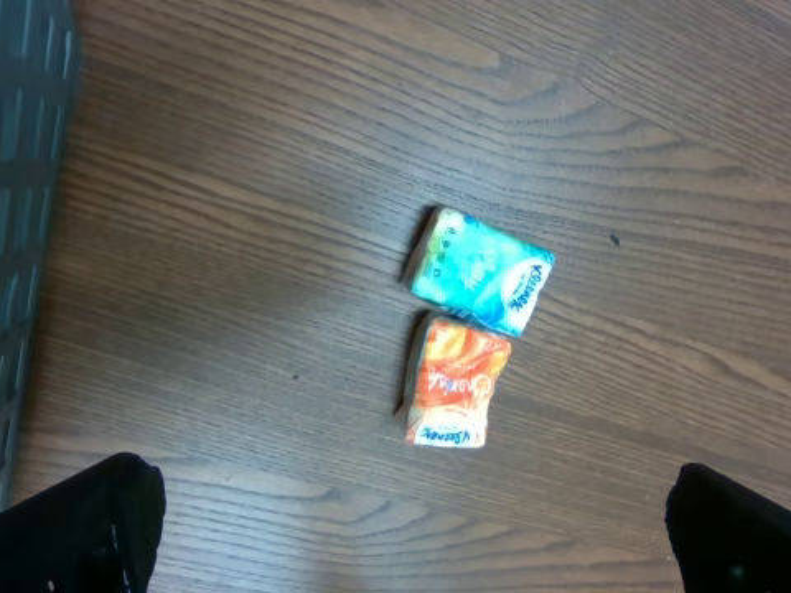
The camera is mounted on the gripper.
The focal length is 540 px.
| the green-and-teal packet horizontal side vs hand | Right. |
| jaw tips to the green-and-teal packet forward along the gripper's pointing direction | 0.207 m. |
